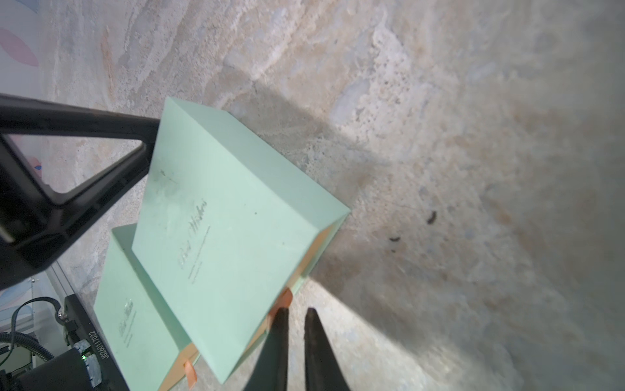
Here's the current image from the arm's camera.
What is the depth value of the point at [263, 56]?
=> About 11 centimetres
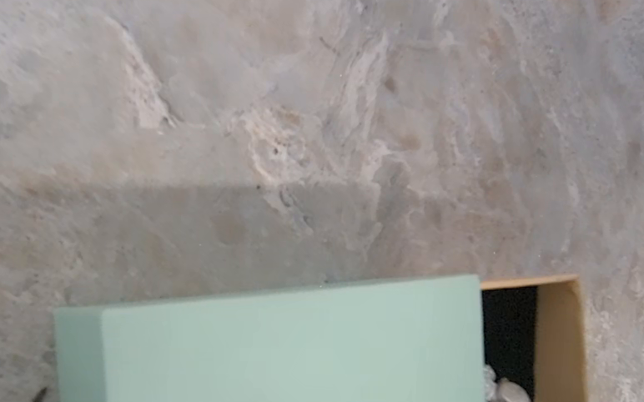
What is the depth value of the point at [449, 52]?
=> About 20 centimetres
